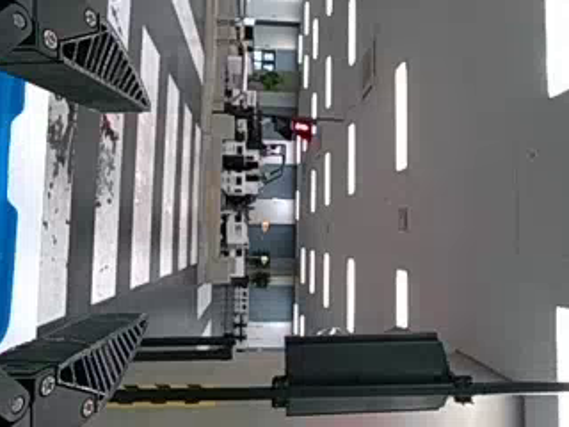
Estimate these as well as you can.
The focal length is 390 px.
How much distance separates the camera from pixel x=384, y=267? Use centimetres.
About 475.9 cm.
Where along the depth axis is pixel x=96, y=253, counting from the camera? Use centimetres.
About 234.1 cm.
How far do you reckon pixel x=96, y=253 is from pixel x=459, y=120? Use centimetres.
About 283.4 cm.
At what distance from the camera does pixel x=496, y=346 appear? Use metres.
About 2.548 m.
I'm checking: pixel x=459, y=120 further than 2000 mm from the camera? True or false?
True.
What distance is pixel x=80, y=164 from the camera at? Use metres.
About 2.114 m.
